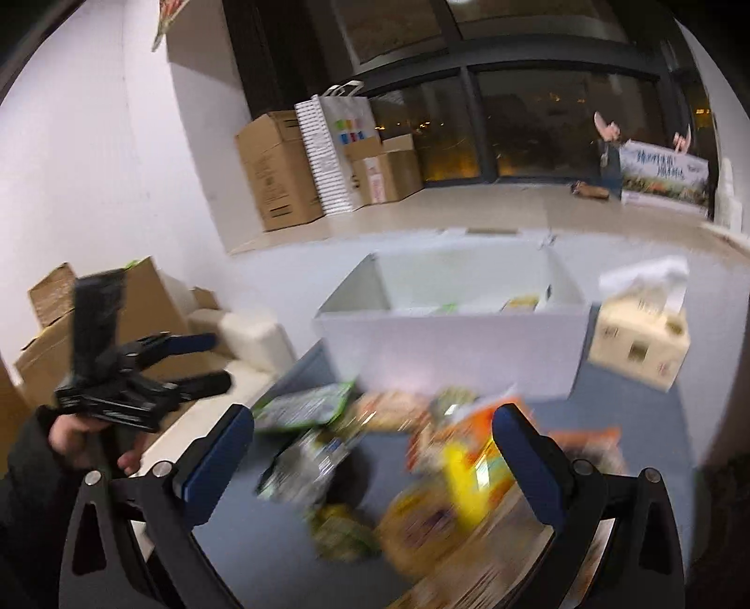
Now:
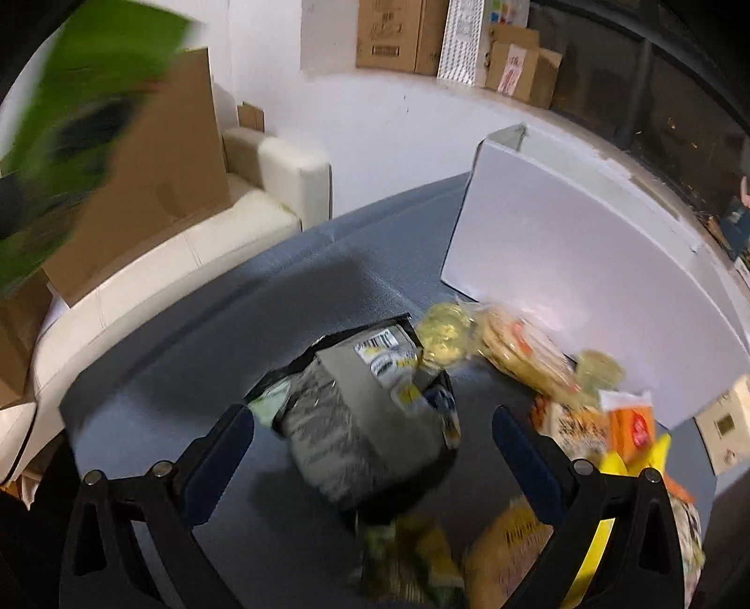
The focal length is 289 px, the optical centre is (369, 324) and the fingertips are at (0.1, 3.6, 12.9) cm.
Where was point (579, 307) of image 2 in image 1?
[438, 364]
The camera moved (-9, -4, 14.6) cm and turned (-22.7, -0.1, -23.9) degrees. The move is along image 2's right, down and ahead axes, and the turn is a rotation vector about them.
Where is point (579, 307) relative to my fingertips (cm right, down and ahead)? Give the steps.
In image 1: (438, 364)
Lens distortion: too large to triangulate
Depth by eye ≈ 16.0 cm
Right of the camera ≈ 14.4 cm
Down from the camera ≈ -1.1 cm
Offset = (right, down, depth) − fingertips = (14.4, -1.1, 16.0) − (0.1, 3.6, 12.9) = (14.3, -4.7, 3.1) cm
Would closing now pinch that exact spot? no
